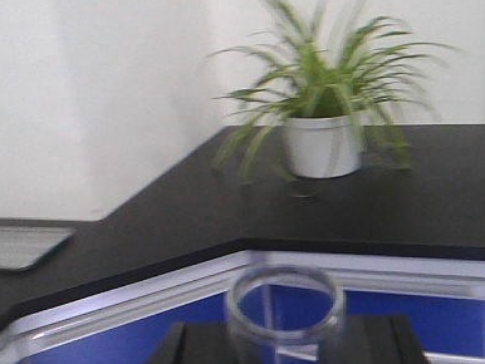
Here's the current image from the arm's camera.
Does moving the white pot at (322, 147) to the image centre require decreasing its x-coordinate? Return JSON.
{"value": "yes"}
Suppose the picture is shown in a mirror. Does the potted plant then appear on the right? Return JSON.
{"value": "no"}
